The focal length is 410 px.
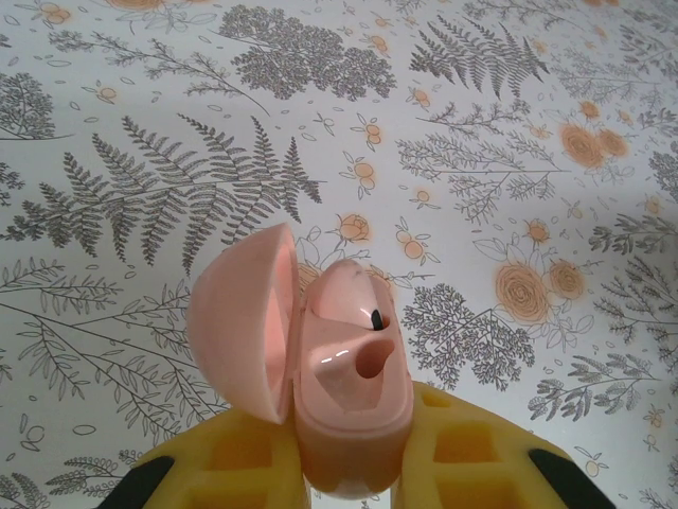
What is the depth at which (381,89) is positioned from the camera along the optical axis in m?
0.31

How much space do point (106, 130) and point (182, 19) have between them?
0.11m

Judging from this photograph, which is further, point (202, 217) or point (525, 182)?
point (525, 182)

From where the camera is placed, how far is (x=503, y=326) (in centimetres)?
25.0

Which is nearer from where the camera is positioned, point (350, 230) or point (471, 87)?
point (350, 230)

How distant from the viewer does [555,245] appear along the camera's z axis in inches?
11.52

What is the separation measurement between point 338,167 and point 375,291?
186 millimetres

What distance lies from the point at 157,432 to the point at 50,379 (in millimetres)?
49

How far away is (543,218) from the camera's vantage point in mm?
301

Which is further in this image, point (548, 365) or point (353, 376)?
point (548, 365)

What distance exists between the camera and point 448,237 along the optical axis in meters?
0.27

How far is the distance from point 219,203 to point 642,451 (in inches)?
11.21

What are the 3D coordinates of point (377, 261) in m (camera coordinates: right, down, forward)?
(0.020, 0.004, 0.242)

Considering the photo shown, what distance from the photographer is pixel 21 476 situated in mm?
155

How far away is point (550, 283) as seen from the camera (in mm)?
276

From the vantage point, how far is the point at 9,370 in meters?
0.17

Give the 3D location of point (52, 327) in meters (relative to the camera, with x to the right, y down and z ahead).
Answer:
(-0.127, 0.031, 0.178)

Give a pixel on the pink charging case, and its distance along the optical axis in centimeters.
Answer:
(350, 372), 7.7 centimeters
